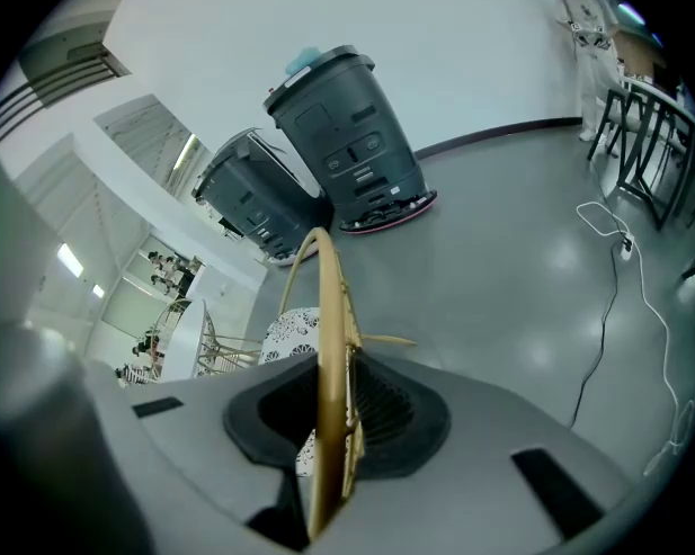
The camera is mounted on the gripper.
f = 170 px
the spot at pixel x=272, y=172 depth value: 1048 millimeters.
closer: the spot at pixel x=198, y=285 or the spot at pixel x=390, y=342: The spot at pixel x=390, y=342.
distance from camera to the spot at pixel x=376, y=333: 814 millimeters.
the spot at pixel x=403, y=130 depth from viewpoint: 1173 millimeters.
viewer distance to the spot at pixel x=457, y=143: 1180 millimeters.
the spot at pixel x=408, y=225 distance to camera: 1044 millimeters.
